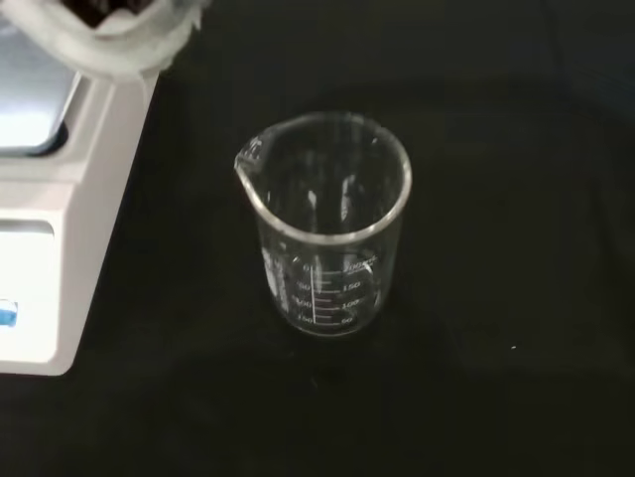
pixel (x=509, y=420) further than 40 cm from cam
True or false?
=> False
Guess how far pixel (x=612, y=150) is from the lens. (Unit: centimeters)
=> 37.3 cm
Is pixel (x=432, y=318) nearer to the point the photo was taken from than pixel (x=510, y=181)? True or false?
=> True
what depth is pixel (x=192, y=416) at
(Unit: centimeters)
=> 28.7 cm
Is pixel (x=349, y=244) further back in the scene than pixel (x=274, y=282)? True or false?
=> False
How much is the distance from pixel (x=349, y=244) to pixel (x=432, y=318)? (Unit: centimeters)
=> 10.1 cm
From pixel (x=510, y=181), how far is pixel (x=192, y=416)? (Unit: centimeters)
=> 22.2 cm
